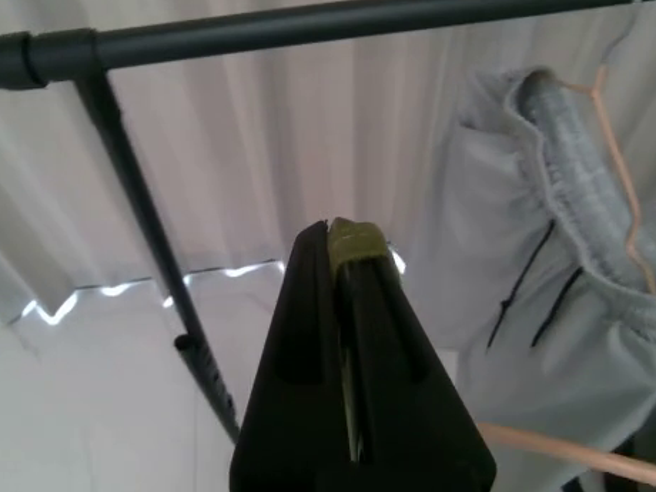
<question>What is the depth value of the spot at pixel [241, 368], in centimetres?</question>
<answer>137.8cm</answer>
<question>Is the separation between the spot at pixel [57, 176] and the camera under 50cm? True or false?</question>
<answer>false</answer>
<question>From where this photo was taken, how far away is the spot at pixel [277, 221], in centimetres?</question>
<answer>136.9cm</answer>
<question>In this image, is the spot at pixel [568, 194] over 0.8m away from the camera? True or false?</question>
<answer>false</answer>
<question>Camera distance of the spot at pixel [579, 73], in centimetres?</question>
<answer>118.1cm</answer>
